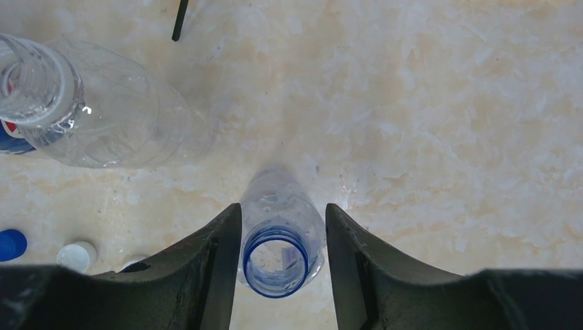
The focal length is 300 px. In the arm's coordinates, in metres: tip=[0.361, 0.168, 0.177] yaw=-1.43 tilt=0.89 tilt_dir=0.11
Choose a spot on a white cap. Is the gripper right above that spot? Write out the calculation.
White cap: pixel (78, 254)
Where the gripper would land: (279, 190)
Offset right in the picture: about -0.197 m
Offset up in the picture: about -0.063 m
Picture right, in the arm's axes = (cos(yaw), sin(yaw)) = (cos(-1.43), sin(-1.43)) = (0.140, -0.990)
Picture up, in the arm's axes = (-sin(yaw), cos(yaw)) = (0.990, 0.140)
Move = offset right * picture right + offset up * picture up = -0.197 * (0.140, -0.990) + (-0.063) * (0.990, 0.140) = (-0.090, 0.186) m
Goal = tip + move = (0.361, 0.168) + (-0.090, 0.186) = (0.271, 0.354) m
Length of the move = sqrt((-0.090)^2 + 0.186^2) = 0.207 m
Lined up (within 0.02 m)? 0.207 >= 0.02, so no
